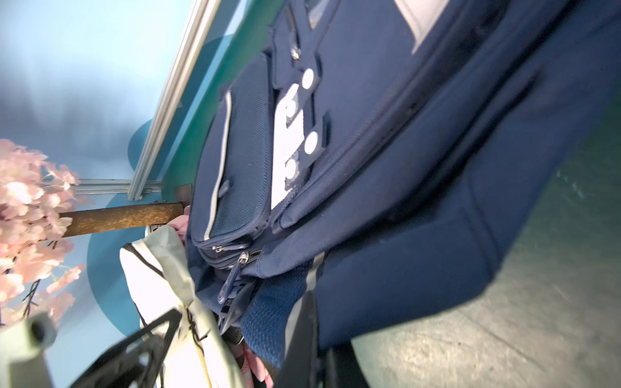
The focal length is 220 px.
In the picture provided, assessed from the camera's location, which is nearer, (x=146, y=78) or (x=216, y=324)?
(x=216, y=324)

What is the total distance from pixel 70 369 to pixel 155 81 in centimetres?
76.2

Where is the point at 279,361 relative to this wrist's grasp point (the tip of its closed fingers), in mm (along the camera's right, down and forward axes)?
(-16, 35, 19)

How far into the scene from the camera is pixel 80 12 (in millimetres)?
364

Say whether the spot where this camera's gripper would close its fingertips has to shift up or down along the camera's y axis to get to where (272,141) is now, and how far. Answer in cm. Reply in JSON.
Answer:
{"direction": "up", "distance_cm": 9.3}

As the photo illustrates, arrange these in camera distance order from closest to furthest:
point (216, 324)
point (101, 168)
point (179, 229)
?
1. point (216, 324)
2. point (179, 229)
3. point (101, 168)

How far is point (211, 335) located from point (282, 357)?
30.5 centimetres

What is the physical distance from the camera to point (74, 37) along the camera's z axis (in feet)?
1.276

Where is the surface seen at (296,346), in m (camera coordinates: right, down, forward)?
(-0.004, 0.047, 0.069)

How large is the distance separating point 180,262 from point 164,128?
0.365m

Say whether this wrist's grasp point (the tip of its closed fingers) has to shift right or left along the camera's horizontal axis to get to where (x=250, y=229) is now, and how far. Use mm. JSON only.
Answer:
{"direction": "left", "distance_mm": 56}

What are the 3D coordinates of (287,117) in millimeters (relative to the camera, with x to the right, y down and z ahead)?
(-19, -58, 194)

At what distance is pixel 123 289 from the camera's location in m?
0.725

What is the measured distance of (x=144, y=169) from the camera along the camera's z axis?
28.58 inches

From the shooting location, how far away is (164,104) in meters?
0.524

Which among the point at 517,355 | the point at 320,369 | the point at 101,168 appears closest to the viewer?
the point at 320,369

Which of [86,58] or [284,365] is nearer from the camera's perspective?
[284,365]

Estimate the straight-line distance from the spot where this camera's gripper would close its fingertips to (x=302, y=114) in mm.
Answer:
128

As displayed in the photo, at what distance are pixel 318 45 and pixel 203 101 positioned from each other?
1.785 feet

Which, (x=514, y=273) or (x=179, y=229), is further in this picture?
(x=179, y=229)

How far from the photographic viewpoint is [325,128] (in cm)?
14.1

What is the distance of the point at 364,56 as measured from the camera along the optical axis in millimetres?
117

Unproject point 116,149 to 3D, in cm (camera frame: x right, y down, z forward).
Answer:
(-58.6, -10.7, 66.1)

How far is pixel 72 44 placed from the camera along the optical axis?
0.396 m

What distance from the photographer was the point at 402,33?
0.092 metres

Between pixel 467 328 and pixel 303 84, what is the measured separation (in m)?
0.237
